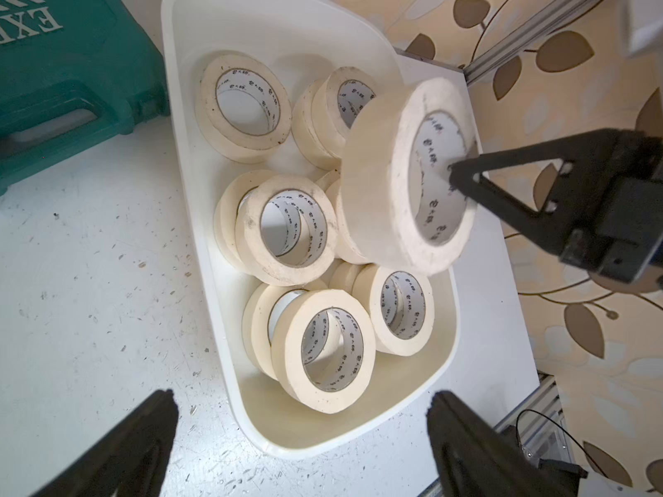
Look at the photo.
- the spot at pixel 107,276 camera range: 10 in
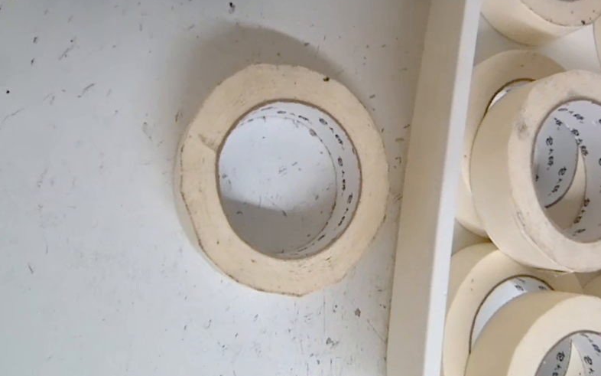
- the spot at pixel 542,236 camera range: 11 in
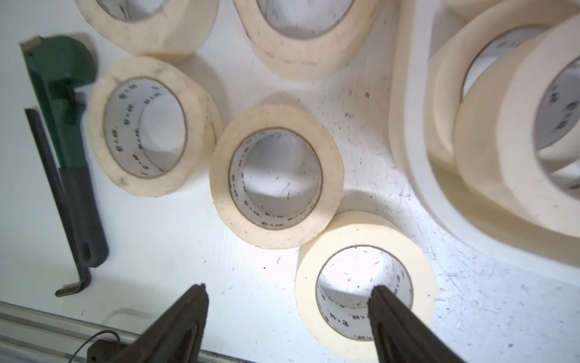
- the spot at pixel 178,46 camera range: 7 in
